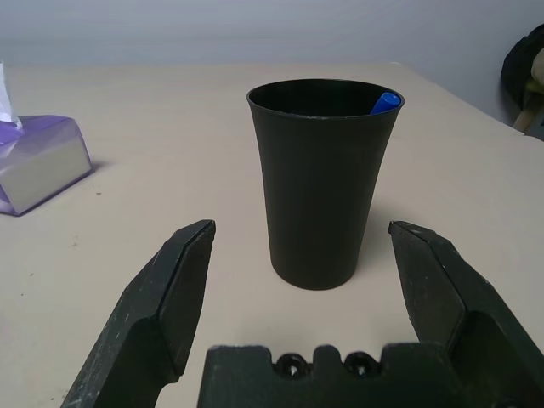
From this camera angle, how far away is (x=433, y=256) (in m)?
0.096

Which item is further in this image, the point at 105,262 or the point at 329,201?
the point at 105,262

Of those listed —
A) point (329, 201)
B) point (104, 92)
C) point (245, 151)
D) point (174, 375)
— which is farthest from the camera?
point (104, 92)

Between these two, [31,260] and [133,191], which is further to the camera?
[133,191]

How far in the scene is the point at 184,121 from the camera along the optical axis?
0.534 meters

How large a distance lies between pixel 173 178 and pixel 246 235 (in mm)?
132

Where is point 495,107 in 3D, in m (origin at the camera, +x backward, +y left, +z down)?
(-1.477, -1.006, -0.410)

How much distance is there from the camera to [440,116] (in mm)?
548

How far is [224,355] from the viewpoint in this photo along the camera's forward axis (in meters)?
0.062

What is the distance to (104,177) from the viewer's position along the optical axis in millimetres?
368

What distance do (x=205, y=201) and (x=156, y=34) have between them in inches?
48.75

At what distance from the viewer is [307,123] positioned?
0.509 ft

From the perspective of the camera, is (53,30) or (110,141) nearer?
(110,141)

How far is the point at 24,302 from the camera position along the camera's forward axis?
8.42 inches

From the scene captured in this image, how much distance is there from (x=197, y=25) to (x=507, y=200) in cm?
128.3

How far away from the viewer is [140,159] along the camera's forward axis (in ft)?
1.344

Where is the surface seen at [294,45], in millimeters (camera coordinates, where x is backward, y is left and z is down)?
(-1331, -108, -613)

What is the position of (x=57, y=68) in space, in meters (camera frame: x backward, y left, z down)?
(-1.025, 0.643, -0.404)

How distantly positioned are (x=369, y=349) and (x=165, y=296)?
0.138 m

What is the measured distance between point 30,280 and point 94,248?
4.6cm

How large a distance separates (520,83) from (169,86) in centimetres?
131.3

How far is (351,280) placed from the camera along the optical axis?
0.227m

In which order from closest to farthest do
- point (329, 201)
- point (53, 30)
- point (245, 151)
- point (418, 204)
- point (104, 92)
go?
point (329, 201), point (418, 204), point (245, 151), point (104, 92), point (53, 30)
